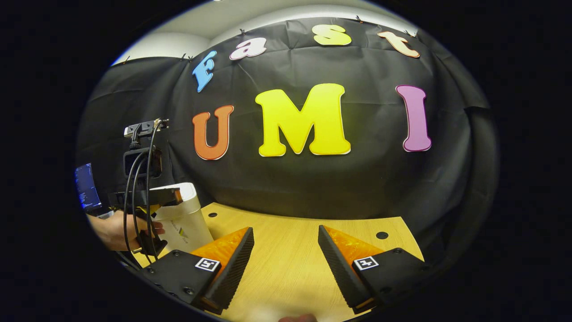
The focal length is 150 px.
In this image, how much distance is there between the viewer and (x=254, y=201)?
694 millimetres

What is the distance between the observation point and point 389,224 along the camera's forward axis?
1.657 feet

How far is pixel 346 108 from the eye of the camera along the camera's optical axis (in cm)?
45.3

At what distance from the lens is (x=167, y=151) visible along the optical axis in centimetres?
66.8

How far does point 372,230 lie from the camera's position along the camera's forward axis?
495 millimetres

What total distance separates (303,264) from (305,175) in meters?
0.383

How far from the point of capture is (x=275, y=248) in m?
0.453

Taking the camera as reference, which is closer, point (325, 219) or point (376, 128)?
point (376, 128)

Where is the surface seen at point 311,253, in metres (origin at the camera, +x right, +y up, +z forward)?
(0.085, -0.358, 0.419)

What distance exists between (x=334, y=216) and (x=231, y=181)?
540mm

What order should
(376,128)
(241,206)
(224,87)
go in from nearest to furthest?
(376,128)
(224,87)
(241,206)

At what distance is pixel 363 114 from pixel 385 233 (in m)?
0.571

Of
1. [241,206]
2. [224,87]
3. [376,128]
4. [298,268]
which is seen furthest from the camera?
[241,206]

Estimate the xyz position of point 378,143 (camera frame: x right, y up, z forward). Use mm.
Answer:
(332, 90, 443)

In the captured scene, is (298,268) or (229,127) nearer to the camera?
(298,268)

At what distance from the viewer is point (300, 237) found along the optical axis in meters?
0.521

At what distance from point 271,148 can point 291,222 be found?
40.6cm

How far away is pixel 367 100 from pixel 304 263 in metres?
0.690

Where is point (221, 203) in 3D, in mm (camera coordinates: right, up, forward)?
(-410, -265, 788)

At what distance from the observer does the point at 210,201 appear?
2.699 feet

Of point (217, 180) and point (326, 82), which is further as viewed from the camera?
point (217, 180)

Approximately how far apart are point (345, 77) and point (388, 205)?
0.655 m

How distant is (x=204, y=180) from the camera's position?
29.11 inches
